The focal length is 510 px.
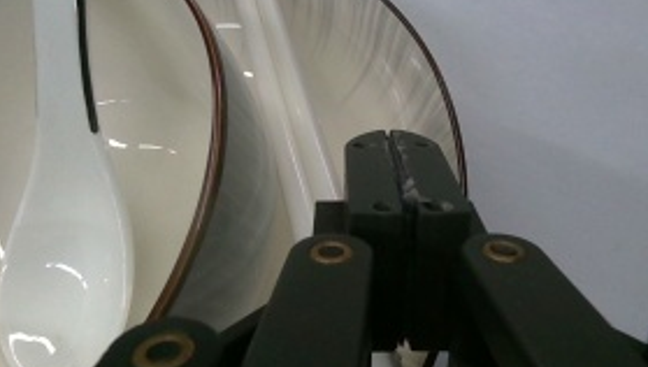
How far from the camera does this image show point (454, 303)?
3.24 inches

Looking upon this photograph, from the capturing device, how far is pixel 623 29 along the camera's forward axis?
0.473 ft

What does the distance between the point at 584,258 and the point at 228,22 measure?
134mm

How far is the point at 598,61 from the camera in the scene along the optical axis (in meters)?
0.144

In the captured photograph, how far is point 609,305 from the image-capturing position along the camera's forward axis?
120 mm

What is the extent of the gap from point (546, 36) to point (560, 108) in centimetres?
2.5

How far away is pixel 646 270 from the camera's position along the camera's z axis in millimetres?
120

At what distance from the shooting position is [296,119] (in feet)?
0.441

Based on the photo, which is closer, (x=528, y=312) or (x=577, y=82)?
(x=528, y=312)

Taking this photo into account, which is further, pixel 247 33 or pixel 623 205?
pixel 247 33

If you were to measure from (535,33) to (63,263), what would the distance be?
5.90 inches

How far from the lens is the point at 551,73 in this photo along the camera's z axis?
0.482 ft

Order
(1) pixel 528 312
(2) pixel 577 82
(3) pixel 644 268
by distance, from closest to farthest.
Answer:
1. (1) pixel 528 312
2. (3) pixel 644 268
3. (2) pixel 577 82

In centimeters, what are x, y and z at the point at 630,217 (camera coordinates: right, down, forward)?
(8.0, 0.9, 12.6)

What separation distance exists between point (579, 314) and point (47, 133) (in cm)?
12.2

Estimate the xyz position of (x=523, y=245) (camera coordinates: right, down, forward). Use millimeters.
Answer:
(31, 10, 76)

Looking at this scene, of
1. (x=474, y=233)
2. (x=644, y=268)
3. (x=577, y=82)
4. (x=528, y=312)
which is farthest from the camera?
(x=577, y=82)

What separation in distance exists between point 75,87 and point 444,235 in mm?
91

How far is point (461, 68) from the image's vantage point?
157 mm

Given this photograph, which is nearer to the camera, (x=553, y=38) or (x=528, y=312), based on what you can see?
(x=528, y=312)

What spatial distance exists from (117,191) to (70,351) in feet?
0.139

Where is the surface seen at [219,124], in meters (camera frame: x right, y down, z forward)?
(-0.018, -0.010, 0.090)

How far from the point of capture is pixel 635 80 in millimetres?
138
